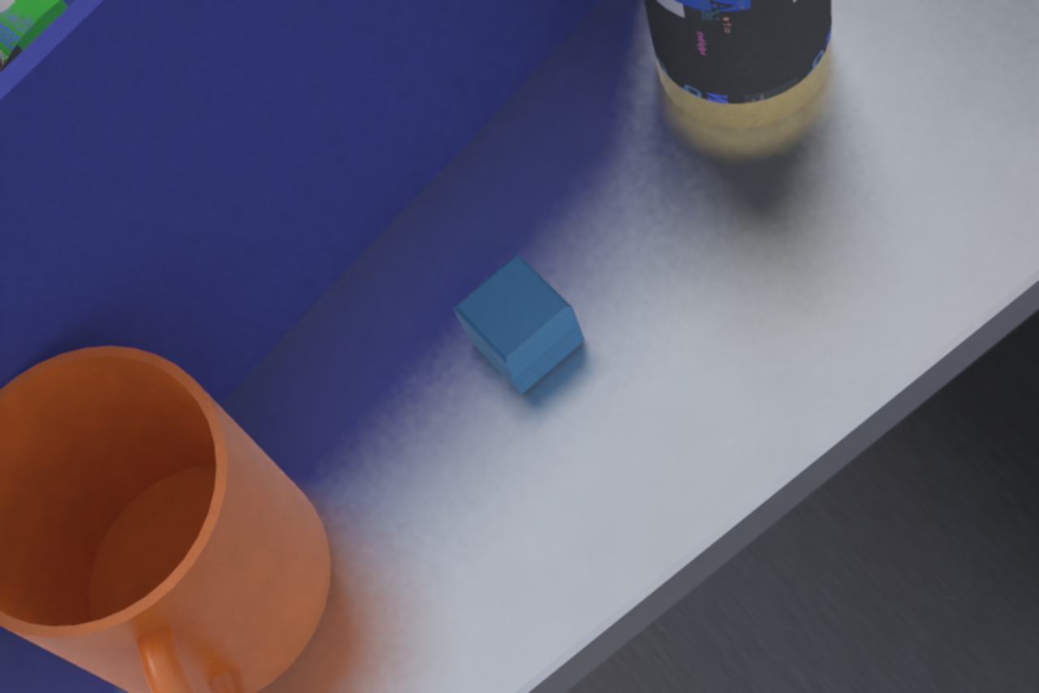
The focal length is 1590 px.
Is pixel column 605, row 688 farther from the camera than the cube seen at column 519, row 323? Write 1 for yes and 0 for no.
1

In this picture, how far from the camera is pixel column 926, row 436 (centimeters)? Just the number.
123.8

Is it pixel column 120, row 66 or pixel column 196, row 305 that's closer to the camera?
pixel column 120, row 66

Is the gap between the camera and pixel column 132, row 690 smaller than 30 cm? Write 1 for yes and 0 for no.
0

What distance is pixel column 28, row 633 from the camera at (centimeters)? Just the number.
40.8

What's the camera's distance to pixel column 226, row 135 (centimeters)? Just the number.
45.1

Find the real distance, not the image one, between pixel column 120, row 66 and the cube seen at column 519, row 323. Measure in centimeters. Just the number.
14.7

